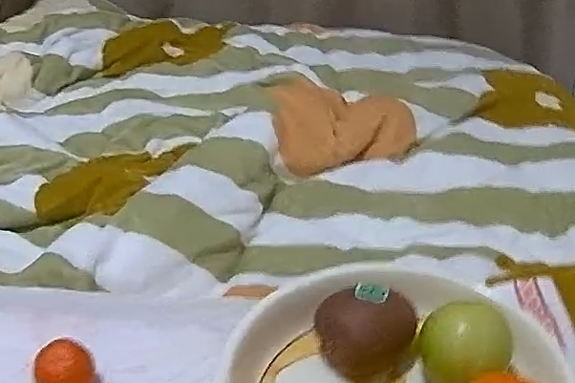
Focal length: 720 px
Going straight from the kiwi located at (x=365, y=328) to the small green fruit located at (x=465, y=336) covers 2.2 inches.
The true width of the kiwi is 2.3 inches.
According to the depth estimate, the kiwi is 15.3 inches from the camera.
